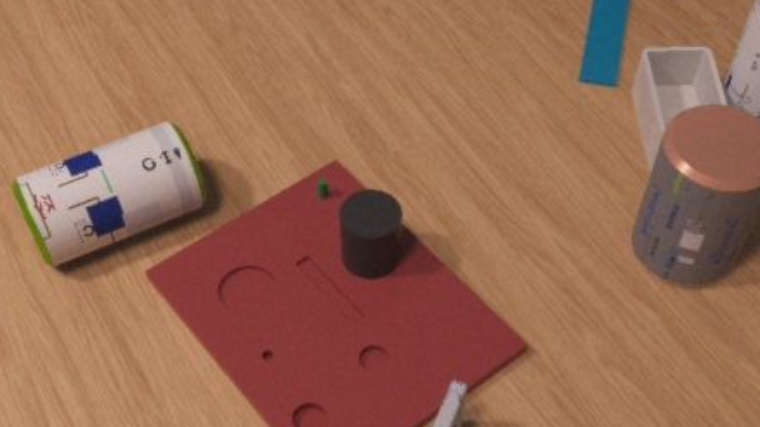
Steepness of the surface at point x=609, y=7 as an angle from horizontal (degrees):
0
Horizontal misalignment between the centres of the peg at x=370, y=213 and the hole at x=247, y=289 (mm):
90
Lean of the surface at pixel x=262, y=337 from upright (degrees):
90
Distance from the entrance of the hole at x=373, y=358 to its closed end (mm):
6
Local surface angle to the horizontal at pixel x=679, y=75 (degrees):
90
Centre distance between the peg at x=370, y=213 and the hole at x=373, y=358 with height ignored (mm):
85
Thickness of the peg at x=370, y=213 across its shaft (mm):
42
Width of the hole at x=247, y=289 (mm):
41
